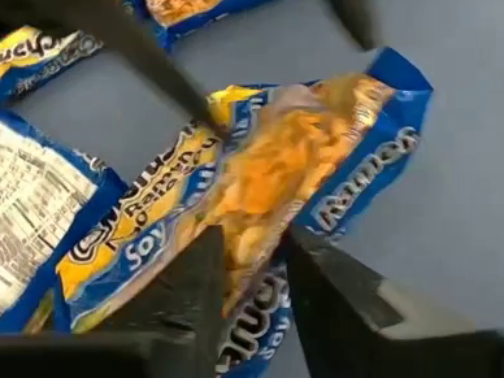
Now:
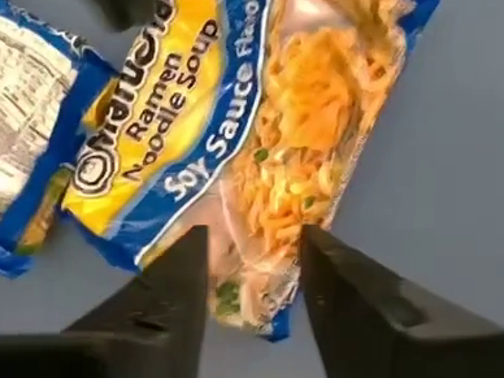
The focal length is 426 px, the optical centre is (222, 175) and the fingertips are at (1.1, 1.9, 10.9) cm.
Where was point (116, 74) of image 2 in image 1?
[129, 187]
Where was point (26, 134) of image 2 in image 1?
[33, 242]
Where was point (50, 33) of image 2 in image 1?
[71, 153]
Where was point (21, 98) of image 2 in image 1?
[32, 210]
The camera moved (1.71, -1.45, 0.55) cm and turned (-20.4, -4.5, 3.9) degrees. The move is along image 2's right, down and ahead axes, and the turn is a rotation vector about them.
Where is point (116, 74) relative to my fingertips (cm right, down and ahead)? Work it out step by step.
Match in image 1: (129, 187)
Lens distortion: small
Without the rotation = (129, 187) rotated by (20.4, 4.5, -3.9) degrees = (156, 37)
Parallax in x = 156 - 116 = 40 px
Pixels from centre = 156 - 222 = -66 px
Depth = (focal length * move right - pixels from centre * move ahead) / parallax = (426 * 1.71 - (-66) * 0.55) / 40 = (728.46 - (-36.3)) / 40 = 764.76 / 40 = 19.1 cm
Right of the camera = (x - centre x) * depth / focal length = (116 - 222) * 19.1 / 426 = -4.8 cm
Down from the camera = (y - centre y) * depth / focal length = (74 - 175) * 19.1 / 426 = -4.5 cm
From the fingertips = (right, down, depth) - fingertips = (-4.8, -4.5, 19.1) - (1.1, 1.9, 10.9) = (-5.9, -6.4, 8.2) cm
Between the fingers? no
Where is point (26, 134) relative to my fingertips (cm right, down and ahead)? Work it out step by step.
Match in image 1: (33, 242)
Lens distortion: small
Without the rotation = (33, 242) rotated by (20.4, 4.5, -3.9) degrees = (71, 100)
Parallax in x = 71 - 26 = 45 px
Pixels from centre = 71 - 222 = -151 px
Depth = (focal length * move right - pixels from centre * move ahead) / parallax = (426 * 1.71 - (-151) * 0.55) / 45 = (728.46 - (-83.05)) / 45 = 811.51 / 45 = 18.0 cm
Right of the camera = (x - centre x) * depth / focal length = (26 - 222) * 18.0 / 426 = -8.3 cm
Down from the camera = (y - centre y) * depth / focal length = (134 - 175) * 18.0 / 426 = -1.7 cm
From the fingertips = (right, down, depth) - fingertips = (-8.3, -1.7, 18.0) - (1.1, 1.9, 10.9) = (-9.4, -3.6, 7.1) cm
Between the fingers? no
